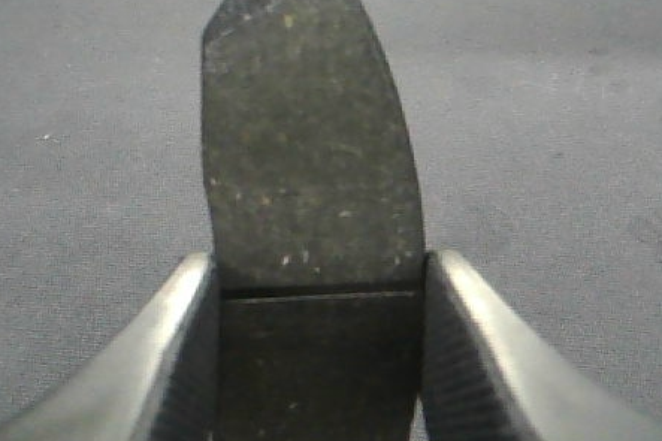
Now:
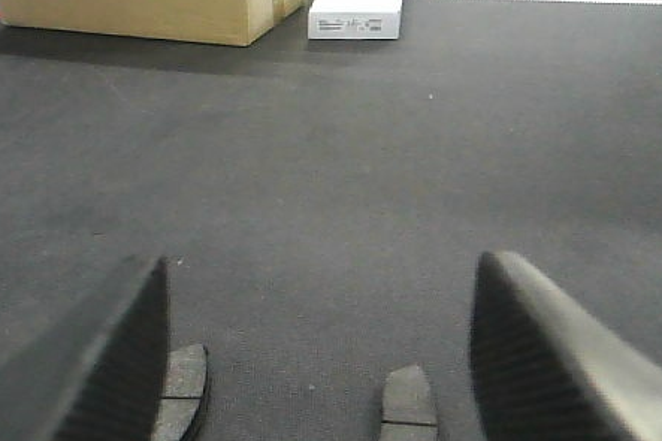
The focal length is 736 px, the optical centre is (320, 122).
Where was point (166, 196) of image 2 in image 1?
[24, 63]
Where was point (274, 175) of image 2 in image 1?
[145, 31]
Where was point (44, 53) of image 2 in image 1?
out of view
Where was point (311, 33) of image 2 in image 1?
out of view
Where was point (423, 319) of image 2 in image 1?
hidden
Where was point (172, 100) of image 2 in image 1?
out of view
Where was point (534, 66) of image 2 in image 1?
out of view
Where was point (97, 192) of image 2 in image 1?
out of view
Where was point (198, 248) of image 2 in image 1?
[66, 119]
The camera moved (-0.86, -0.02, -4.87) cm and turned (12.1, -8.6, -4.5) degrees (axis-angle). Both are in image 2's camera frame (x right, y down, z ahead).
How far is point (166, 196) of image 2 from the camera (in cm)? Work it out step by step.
In image 1: (24, 63)
Lens distortion: small
Corrected for the turn = (24, 63) rotated by (-12.1, 8.6, 4.5) degrees = (145, 200)
Shift in x = 145 − 166 = -21 px
Pixels from centre = 145 − 320 = -175 px
Depth = (focal length × move right − pixels from centre × move ahead) / shift = (736 × (-0.86) − (-175) × (-4.87)) / (-21) = (-632.96 − 852.25) / (-21) = -1485.21 / (-21) = 70.7 cm
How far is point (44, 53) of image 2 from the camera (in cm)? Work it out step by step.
In image 1: out of view, so can't triangulate
Estimated depth ≈ 113.7 cm
